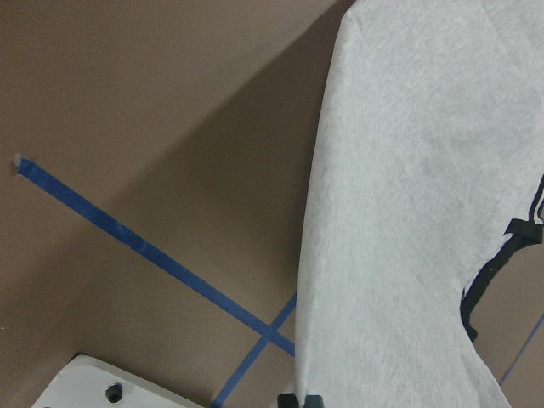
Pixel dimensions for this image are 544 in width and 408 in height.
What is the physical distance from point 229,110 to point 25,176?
13.4 centimetres

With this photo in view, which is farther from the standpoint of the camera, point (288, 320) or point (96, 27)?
point (288, 320)

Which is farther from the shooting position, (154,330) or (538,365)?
(538,365)

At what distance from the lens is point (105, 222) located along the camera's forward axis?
0.25 metres

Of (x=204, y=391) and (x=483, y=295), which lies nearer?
(x=204, y=391)

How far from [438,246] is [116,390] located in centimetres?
29.6

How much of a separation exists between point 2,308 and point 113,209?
8.7 centimetres

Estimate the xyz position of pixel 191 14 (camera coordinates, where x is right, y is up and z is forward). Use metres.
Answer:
(-0.052, 0.124, 0.255)

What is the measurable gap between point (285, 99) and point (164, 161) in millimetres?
99

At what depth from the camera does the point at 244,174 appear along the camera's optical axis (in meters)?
0.29

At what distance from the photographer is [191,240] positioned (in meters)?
0.29

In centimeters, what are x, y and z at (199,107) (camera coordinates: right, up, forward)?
(-5.0, 6.8, 27.0)

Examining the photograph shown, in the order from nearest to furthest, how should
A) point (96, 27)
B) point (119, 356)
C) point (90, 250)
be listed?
point (96, 27), point (90, 250), point (119, 356)

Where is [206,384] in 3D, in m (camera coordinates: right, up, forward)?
(-0.053, -0.144, 0.320)

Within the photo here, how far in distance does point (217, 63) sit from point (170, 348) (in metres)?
0.21

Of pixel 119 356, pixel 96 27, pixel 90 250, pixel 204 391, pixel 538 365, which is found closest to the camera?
pixel 96 27

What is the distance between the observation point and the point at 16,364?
0.25 m

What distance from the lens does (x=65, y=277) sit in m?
0.25

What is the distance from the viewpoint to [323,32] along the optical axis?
29.4cm

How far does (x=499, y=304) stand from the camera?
48.5 cm

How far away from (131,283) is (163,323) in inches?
1.63

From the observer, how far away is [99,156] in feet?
0.81

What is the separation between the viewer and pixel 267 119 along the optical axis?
291 mm
